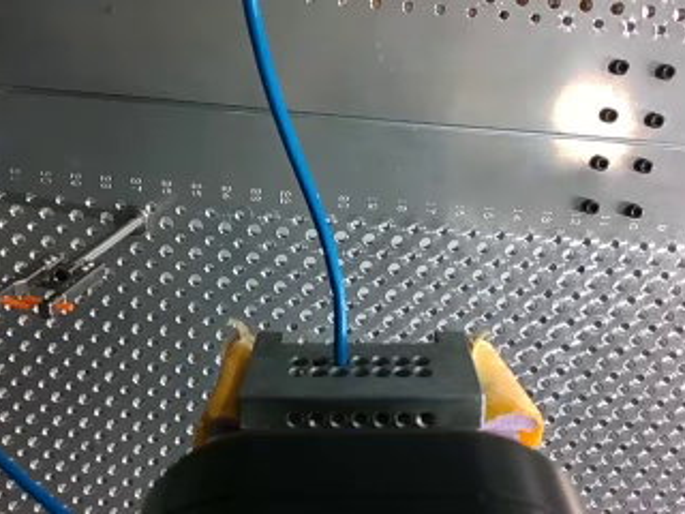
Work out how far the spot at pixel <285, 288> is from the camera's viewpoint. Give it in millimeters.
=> ~458 millimeters
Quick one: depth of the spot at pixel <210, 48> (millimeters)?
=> ~412 millimeters
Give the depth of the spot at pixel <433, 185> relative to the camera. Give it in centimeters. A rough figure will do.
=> ~44 centimeters
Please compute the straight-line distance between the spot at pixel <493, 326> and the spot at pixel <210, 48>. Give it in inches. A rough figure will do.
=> ~11 inches
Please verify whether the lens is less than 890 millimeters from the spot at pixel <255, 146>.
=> yes
